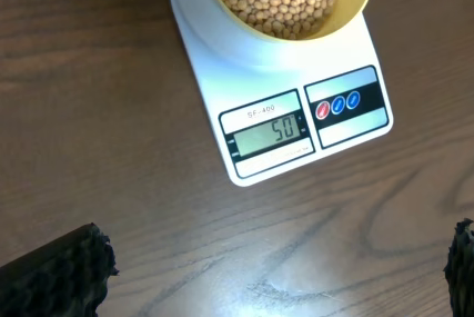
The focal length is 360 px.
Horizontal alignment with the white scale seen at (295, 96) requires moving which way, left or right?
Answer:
right
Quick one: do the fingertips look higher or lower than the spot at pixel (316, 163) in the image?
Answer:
lower
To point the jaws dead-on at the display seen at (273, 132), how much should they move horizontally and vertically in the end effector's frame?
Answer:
left 0.7 centimeters and down 6.2 centimeters
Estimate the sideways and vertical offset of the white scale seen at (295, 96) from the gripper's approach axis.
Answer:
right 1.1 centimeters and down 3.7 centimeters
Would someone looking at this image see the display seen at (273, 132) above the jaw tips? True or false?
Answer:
true
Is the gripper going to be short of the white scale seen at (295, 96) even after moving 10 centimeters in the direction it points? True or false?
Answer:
true
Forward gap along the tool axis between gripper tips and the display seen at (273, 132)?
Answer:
18.7 centimeters
